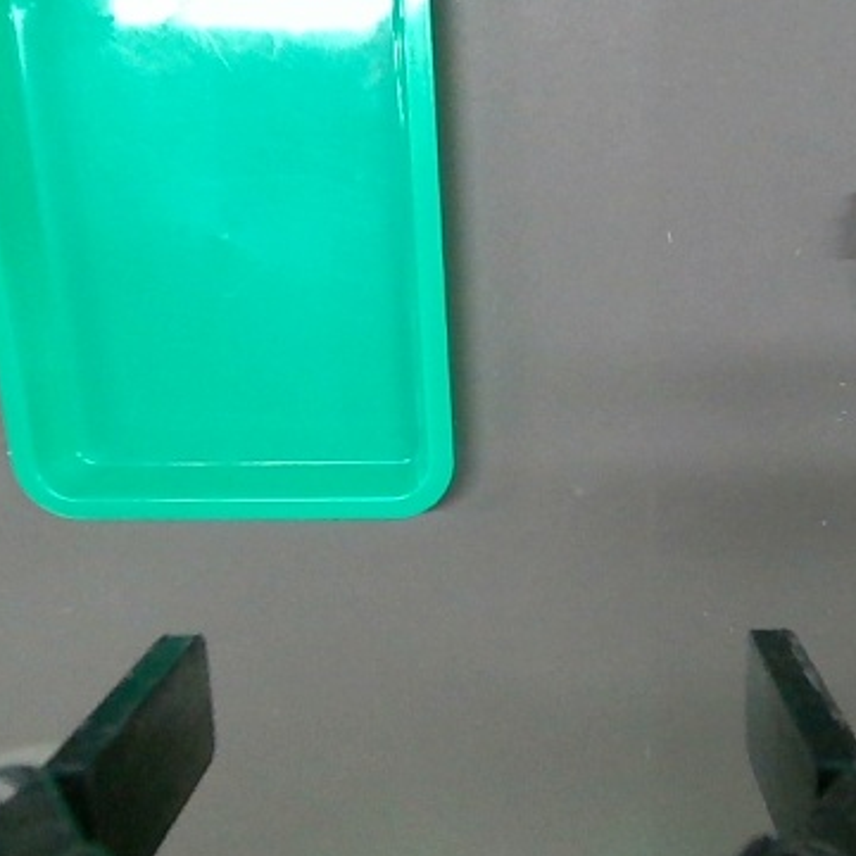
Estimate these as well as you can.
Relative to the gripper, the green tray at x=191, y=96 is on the left.
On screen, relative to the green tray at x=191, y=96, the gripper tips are lower.
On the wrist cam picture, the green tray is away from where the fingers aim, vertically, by 17.0 cm up.
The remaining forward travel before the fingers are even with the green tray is 36.6 cm.
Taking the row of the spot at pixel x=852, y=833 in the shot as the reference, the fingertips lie above it.
